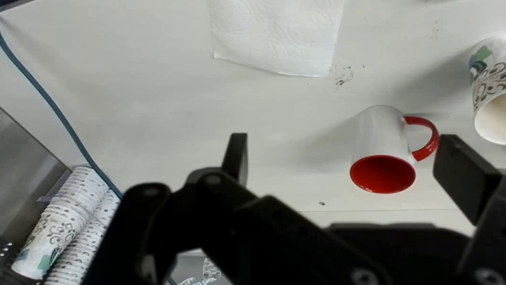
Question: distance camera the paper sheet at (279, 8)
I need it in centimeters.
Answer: The camera is 46.0 centimeters from the paper sheet at (279, 8).

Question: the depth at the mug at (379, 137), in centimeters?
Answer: The mug at (379, 137) sits about 48.8 centimeters away.

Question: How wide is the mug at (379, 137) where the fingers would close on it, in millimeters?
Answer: Roughly 97 millimeters.

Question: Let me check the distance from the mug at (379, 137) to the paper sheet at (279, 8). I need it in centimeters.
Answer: Roughly 22.3 centimeters.

